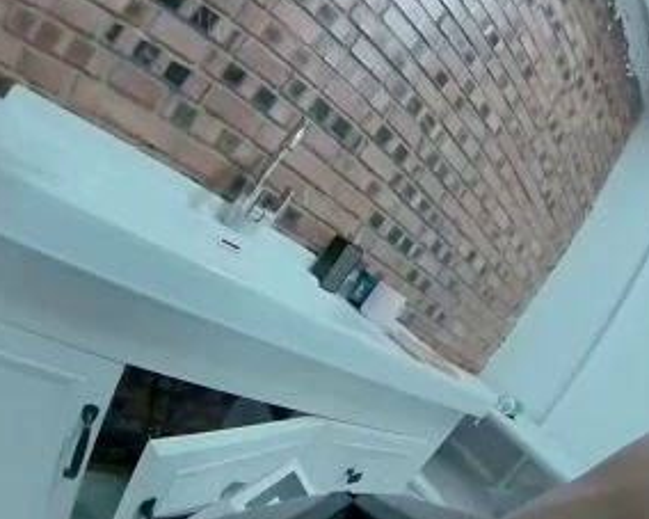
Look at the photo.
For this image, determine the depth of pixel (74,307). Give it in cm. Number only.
29.2
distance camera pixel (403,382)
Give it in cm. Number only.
46.7
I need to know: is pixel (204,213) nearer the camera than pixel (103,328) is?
no
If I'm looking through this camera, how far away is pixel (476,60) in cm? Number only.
93.5
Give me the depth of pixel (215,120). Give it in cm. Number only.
72.5
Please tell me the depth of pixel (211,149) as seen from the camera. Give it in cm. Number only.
74.0
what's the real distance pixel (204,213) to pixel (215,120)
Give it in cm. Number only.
20.3
